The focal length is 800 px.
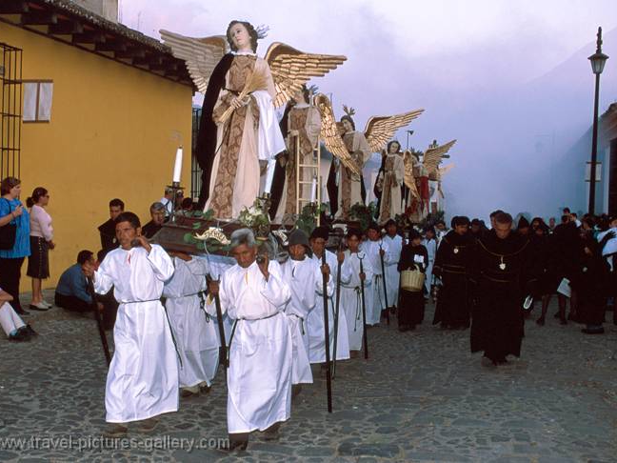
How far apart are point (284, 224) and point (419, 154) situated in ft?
55.7

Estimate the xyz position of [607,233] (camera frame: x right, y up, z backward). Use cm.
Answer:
(495, -4, -1324)

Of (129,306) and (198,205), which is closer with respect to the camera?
(129,306)

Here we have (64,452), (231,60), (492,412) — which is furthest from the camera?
(231,60)

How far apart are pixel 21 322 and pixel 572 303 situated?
335 inches

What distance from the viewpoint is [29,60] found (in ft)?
39.8

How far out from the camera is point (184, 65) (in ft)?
53.2

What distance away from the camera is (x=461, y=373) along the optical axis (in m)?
8.41

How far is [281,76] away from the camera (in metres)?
9.99

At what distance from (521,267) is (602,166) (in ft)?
56.8

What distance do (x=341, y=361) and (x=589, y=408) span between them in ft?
9.93

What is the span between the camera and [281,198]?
11.6m

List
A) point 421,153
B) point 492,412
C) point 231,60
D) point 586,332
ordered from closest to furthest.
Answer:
point 492,412 < point 231,60 < point 586,332 < point 421,153

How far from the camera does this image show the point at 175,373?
6133 mm

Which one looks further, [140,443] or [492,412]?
[492,412]

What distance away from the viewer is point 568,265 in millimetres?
12687

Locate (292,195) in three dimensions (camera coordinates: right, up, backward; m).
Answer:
(-0.23, 0.51, -11.54)

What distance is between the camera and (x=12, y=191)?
31.8 ft

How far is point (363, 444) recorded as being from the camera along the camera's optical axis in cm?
574

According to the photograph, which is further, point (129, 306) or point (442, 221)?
point (442, 221)

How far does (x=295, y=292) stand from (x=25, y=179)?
6.55 m

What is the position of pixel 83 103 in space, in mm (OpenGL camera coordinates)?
(-3868, 2200, -13736)

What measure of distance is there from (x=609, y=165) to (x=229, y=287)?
1976cm
